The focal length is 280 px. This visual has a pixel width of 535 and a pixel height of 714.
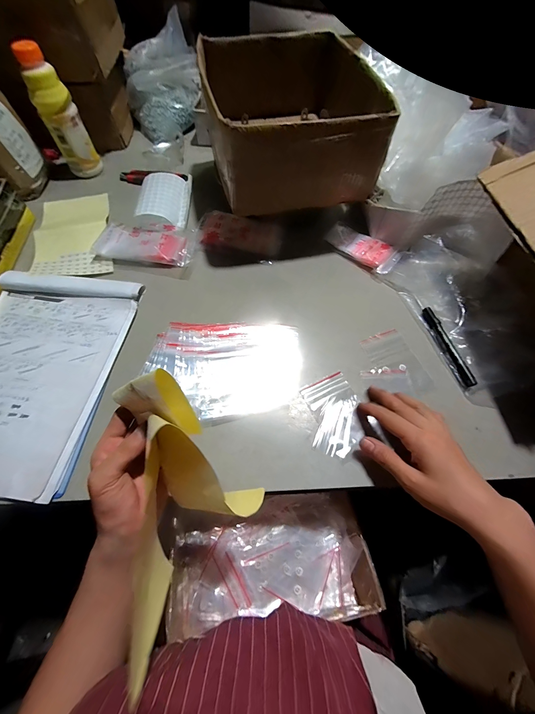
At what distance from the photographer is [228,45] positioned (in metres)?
0.474

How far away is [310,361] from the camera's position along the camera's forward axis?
0.408 metres

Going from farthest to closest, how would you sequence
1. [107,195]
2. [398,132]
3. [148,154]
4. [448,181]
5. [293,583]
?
[148,154] > [107,195] > [398,132] > [448,181] > [293,583]

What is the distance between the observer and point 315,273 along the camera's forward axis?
49.1cm

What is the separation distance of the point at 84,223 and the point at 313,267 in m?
0.432

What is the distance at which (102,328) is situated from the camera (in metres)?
0.413

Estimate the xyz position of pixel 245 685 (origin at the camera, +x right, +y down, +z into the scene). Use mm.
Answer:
(-16, 236, 198)

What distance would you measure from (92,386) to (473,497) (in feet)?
1.473

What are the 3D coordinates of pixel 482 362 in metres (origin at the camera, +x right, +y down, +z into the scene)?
(0.307, 0.008, 0.394)

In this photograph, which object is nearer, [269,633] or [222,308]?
[269,633]

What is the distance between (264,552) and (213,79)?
2.615 feet

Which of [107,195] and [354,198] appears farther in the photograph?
[107,195]

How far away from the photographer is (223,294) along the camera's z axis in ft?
1.575

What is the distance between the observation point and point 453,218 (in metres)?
0.473

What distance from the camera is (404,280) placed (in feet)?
1.550

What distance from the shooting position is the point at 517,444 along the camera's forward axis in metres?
0.359

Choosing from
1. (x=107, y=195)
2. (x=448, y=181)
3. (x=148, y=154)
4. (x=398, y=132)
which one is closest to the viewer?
(x=448, y=181)

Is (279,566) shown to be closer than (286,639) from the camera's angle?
No

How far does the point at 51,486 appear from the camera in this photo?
0.313 metres

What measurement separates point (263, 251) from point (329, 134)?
196mm

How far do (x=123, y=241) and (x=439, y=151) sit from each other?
0.515 metres

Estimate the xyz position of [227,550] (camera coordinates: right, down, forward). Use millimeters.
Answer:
(-56, 266, 379)

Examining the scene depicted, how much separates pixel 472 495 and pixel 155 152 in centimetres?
84.1
